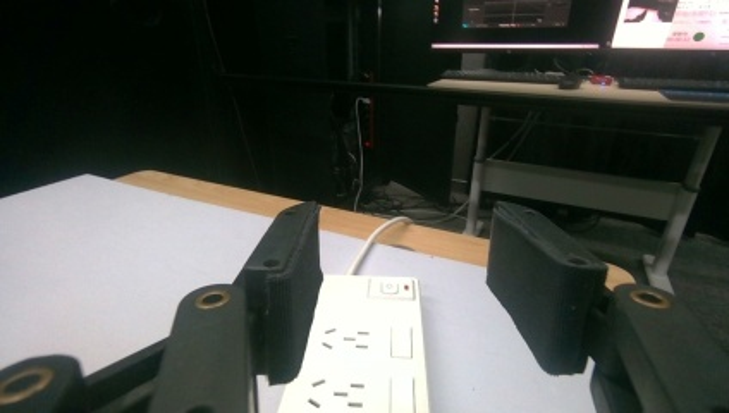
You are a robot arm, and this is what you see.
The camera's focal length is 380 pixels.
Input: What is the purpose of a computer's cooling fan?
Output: A cooling fan moves air through the computer to carry heat away from its components.
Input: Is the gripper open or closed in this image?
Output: It is open.
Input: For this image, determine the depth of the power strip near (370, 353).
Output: ~24.5 cm.
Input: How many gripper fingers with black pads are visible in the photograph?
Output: Two gripper fingers with black pads are visible.
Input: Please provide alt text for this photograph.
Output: A black robotic gripper is positioned around a white power strip on a table, with a desk and lit monitors in the dark background.
